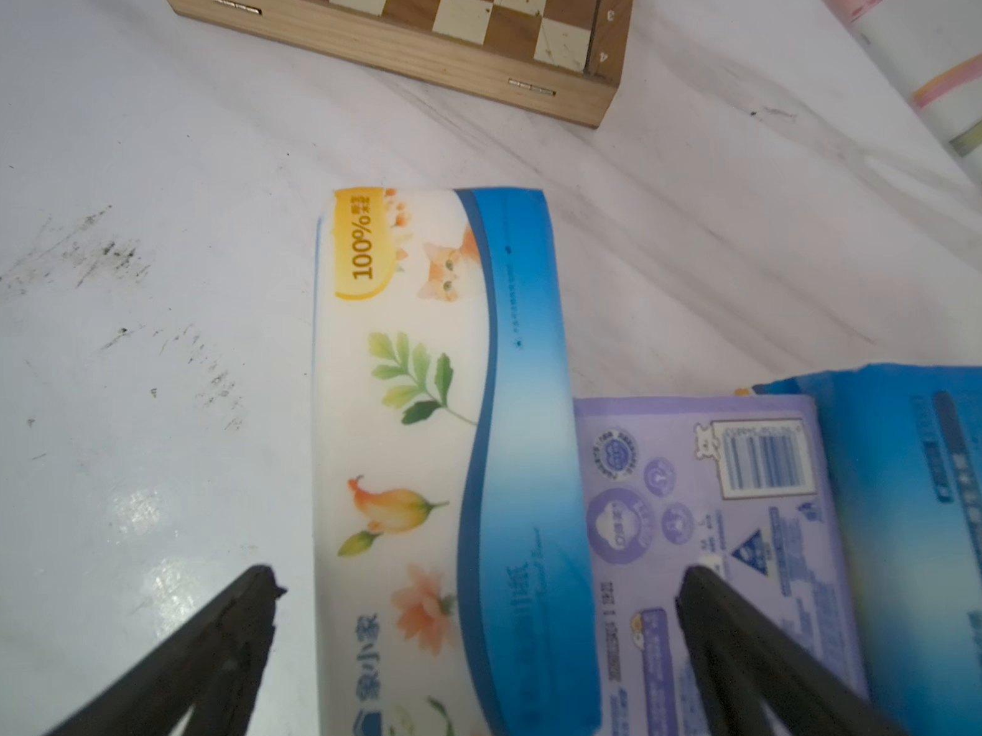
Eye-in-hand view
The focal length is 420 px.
the lavender pack at x=701, y=516 sideways correction (centimetres; count right as positive) ... 7.2
the white pack at x=411, y=419 sideways correction (centimetres; count right as positive) ... -1.7
the blue pack at x=940, y=516 sideways correction (centimetres; positive means right) ... 14.7
the lavender pack at x=701, y=516 approach depth from the fingertips (centimetres) ... 3.7
